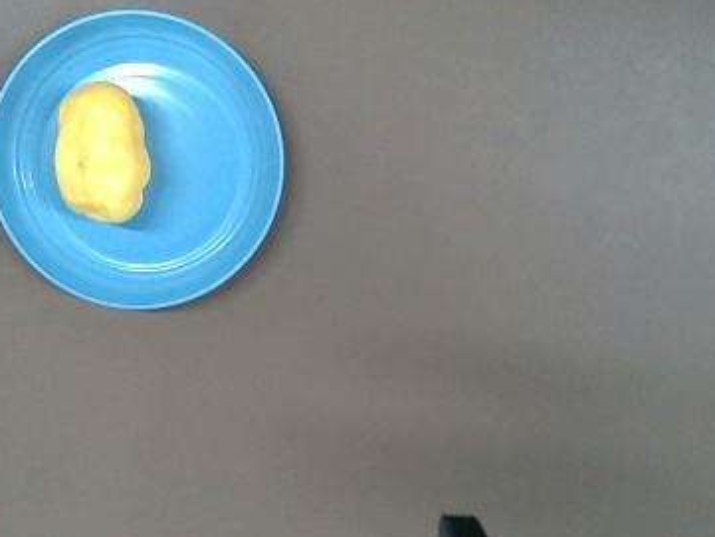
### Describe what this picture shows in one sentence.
A lumpy yellow object that looks like a potato sits on a round blue plate at the upper left of a plain grayish-brown surface, with a small black object at the bottom edge.

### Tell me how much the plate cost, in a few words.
Can't tell from the photo.

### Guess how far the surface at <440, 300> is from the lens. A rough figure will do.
56 cm

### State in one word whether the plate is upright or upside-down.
Upright

